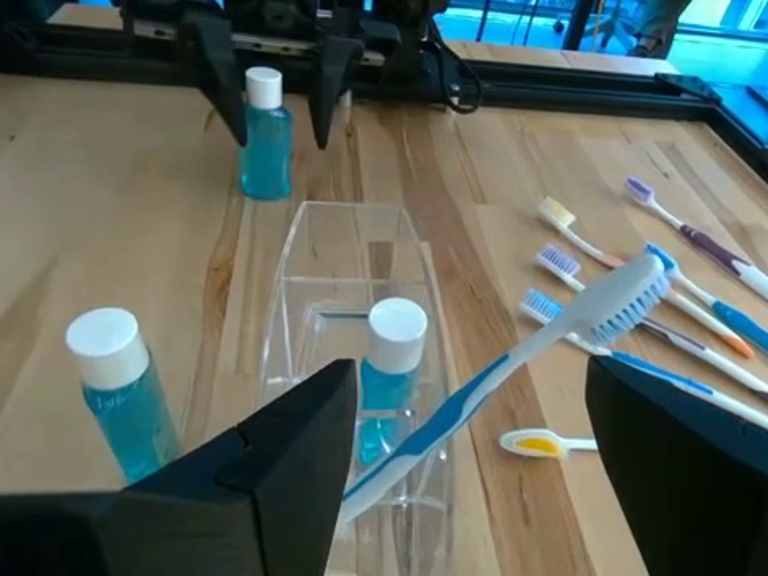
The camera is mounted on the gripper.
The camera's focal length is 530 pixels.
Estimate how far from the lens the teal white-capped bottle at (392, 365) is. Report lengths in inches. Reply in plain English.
Roughly 8 in.
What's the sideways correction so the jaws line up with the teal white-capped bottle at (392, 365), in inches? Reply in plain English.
It's 1 in to the left.
